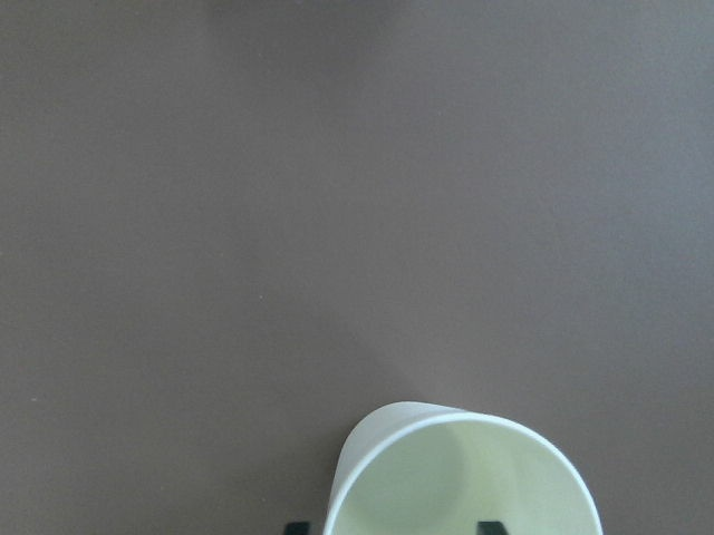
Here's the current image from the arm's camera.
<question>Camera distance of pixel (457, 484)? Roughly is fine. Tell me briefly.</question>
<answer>Its depth is about 22cm.</answer>
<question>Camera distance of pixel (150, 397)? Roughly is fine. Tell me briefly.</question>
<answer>Its depth is about 21cm.</answer>
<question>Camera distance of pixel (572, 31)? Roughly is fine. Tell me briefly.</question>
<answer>Its depth is about 25cm.</answer>
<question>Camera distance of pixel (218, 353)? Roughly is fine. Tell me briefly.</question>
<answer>Its depth is about 22cm.</answer>
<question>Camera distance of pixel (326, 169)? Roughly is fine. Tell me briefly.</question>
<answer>Its depth is about 23cm.</answer>
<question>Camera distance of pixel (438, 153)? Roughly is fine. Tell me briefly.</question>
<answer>Its depth is about 23cm.</answer>
